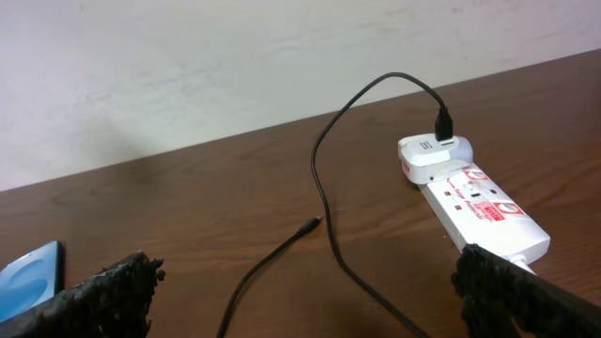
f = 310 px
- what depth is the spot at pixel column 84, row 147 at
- 64.4 cm
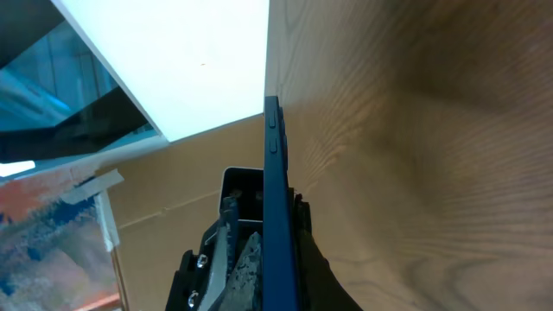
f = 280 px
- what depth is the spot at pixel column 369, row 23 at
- 30.0 cm
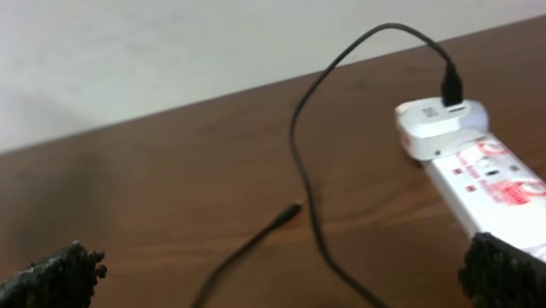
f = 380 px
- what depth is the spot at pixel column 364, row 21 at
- 56.8 cm
